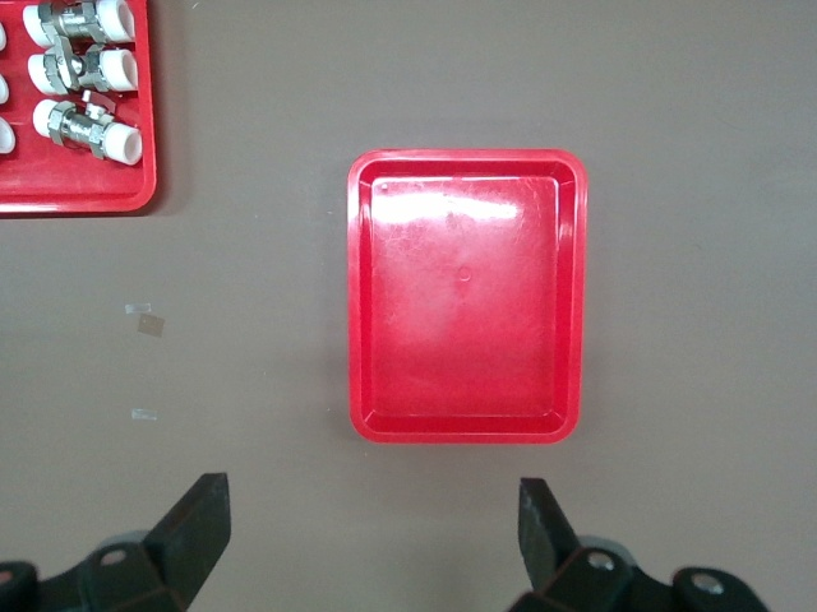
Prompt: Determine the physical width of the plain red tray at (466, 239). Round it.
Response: 26cm

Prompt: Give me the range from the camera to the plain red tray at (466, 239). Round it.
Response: 57cm

